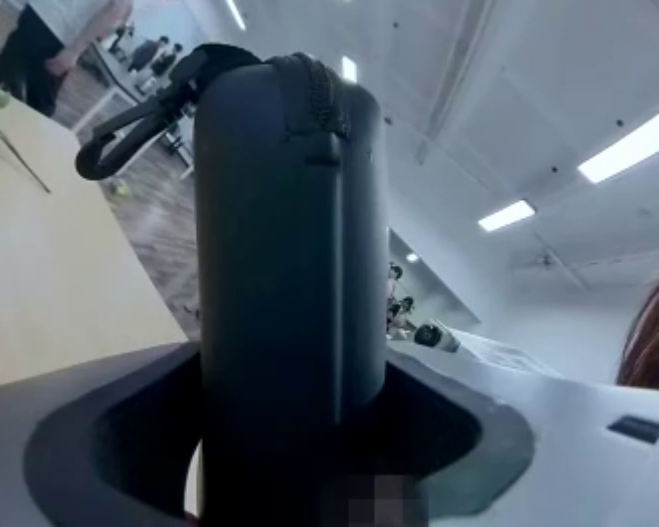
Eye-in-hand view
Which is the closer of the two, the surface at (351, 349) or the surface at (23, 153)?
The surface at (351, 349)
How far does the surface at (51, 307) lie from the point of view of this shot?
About 31.0 centimeters
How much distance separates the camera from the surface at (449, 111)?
About 335.1 centimeters
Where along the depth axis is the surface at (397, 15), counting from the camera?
About 267.3 centimeters
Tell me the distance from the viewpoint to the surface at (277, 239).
About 7.5 centimeters
